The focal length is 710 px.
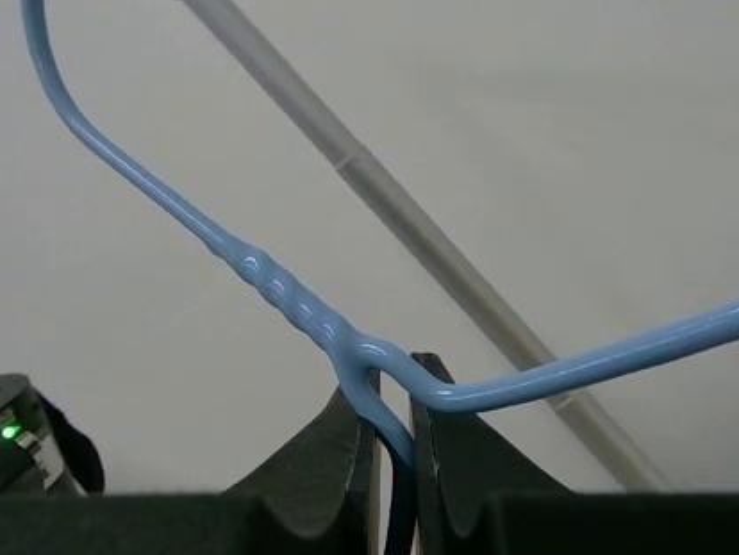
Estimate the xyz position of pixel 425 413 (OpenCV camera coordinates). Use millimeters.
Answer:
(9, 20, 105)

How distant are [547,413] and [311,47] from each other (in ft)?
1.322

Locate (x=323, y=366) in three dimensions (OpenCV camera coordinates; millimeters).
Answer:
(-41, 81, 646)

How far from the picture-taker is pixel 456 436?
9.6 cm

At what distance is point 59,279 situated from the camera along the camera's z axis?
2.130 ft

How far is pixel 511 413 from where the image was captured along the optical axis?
0.667m

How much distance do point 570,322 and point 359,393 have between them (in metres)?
0.569

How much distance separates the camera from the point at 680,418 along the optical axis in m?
0.657

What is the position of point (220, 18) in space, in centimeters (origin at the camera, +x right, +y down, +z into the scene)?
(-8.0, -13.9, 37.8)

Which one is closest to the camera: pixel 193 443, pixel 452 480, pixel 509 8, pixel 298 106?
pixel 452 480

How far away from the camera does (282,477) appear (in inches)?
3.26

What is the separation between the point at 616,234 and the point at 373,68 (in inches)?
10.57

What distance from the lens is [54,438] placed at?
0.241 metres

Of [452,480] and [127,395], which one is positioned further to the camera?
[127,395]

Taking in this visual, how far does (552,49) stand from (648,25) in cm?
9.0

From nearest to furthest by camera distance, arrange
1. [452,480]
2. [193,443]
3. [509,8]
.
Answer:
[452,480]
[509,8]
[193,443]

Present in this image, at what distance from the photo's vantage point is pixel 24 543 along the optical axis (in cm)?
3.3

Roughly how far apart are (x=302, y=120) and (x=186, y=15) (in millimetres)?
299

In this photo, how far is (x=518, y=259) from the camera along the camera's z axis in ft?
2.115

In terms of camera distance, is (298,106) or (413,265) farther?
(413,265)

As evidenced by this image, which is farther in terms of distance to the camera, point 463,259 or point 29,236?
point 29,236

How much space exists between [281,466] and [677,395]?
65.1cm

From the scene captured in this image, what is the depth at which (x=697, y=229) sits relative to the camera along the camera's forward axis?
633 mm
